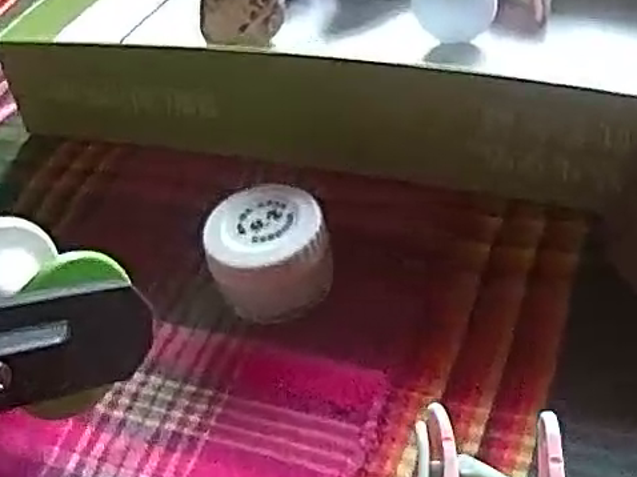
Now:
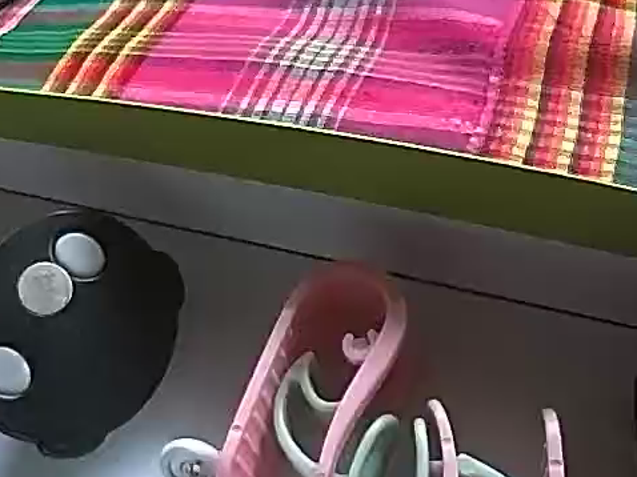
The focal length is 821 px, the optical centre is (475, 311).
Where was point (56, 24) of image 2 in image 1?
out of view
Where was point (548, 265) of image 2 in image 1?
out of view
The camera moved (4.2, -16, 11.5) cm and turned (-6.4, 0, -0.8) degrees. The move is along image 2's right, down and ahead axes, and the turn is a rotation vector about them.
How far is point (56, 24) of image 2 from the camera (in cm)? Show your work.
Same point in image 1: out of view, so can't triangulate
Depth ≈ 22.4 cm
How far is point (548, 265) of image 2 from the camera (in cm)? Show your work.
Same point in image 1: out of view, so can't triangulate
Depth ≈ 14.3 cm
